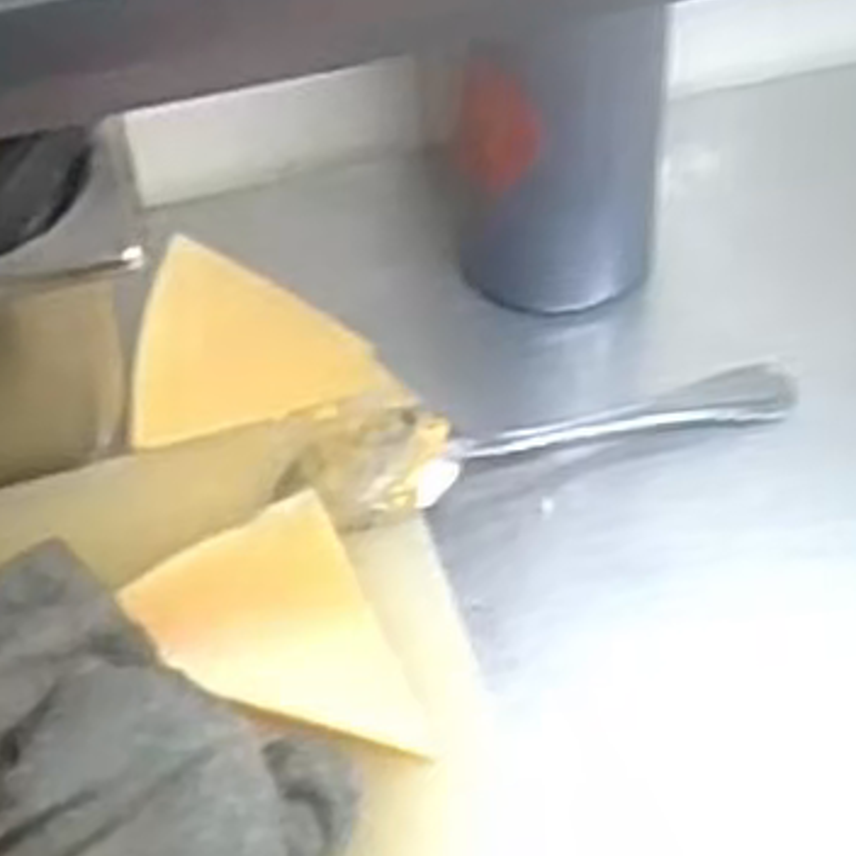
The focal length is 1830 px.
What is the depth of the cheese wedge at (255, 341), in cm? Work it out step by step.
Edges: (130, 397), (417, 397)
Real size ≈ 11.0 cm
Size in the image = 417 - 130 = 287 px
Distance from the camera = focal length * real size / size in the image = 1830 * 11.0 / 287 = 70.1 cm
